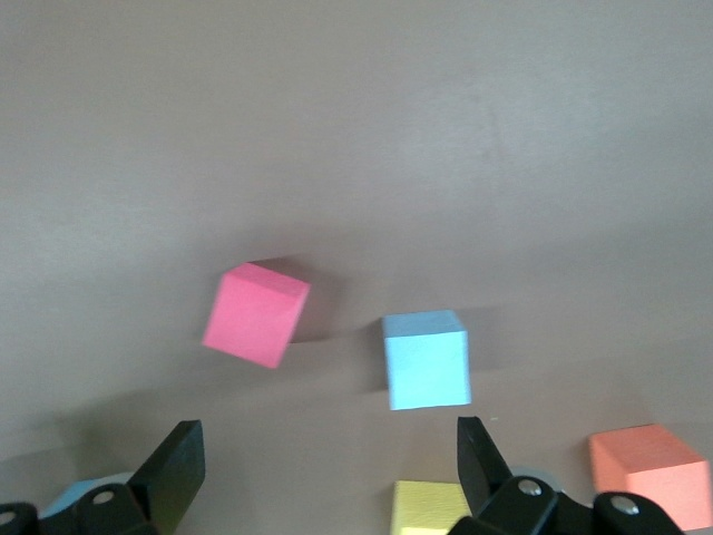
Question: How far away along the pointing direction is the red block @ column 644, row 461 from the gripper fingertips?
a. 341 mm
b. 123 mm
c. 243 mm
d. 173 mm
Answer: d. 173 mm

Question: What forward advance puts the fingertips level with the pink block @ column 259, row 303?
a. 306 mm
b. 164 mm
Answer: b. 164 mm

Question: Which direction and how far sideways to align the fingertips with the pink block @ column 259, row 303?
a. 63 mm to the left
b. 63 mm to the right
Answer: a. 63 mm to the left

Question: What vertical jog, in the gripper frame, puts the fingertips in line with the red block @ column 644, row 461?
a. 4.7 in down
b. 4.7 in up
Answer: a. 4.7 in down

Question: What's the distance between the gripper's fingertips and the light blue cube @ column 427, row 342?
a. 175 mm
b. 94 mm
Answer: a. 175 mm

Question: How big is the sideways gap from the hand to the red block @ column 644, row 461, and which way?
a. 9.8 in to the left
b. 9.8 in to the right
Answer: b. 9.8 in to the right

